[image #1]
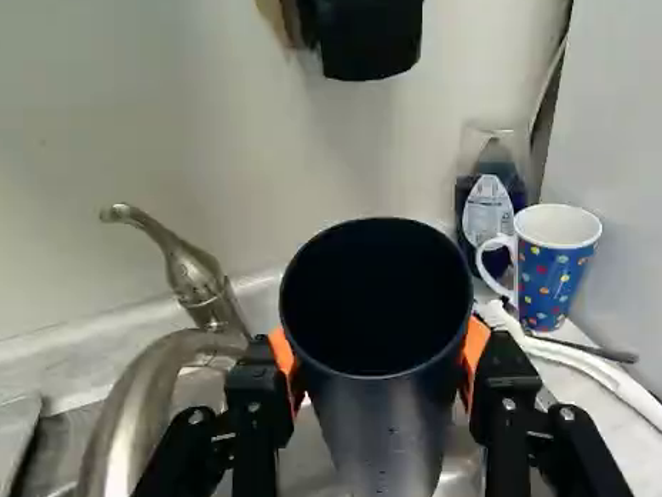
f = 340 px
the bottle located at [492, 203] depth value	382mm
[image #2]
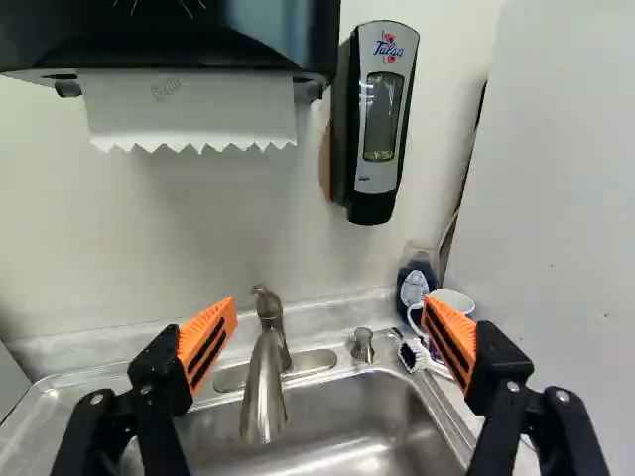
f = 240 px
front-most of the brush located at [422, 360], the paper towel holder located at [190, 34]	the paper towel holder
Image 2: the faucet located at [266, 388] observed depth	266mm
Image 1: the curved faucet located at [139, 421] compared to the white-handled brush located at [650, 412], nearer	the curved faucet
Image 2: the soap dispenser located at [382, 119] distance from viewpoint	359mm
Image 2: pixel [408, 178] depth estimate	505mm
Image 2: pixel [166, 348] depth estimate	115mm
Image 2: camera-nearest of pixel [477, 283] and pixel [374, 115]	pixel [374, 115]
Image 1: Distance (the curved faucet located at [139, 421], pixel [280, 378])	110mm
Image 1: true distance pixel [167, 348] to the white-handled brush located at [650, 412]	416mm
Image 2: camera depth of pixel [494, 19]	404mm
